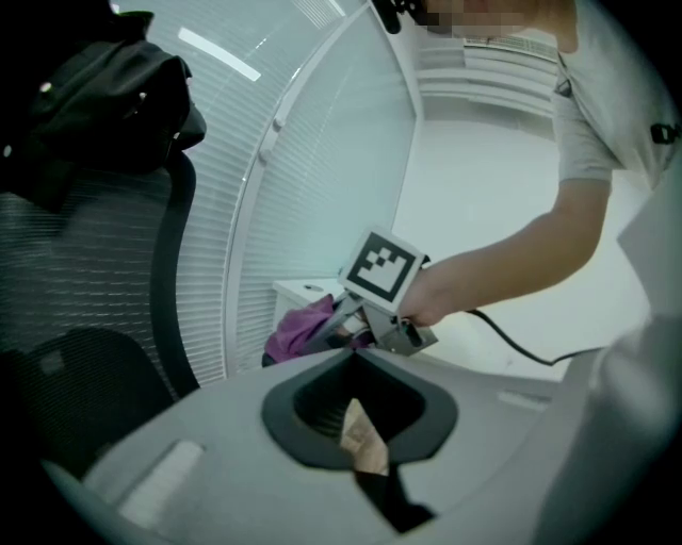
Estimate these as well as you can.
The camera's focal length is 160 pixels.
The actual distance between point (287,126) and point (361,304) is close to 54.8 cm.
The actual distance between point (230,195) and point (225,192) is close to 1.6 cm.
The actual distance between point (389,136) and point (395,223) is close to 65.5 cm.
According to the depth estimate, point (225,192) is 31.2 cm from the camera.
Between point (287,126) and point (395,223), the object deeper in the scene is point (395,223).
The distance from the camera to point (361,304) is 15.5 cm.
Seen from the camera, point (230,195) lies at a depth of 32.6 cm.
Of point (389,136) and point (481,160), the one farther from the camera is point (481,160).
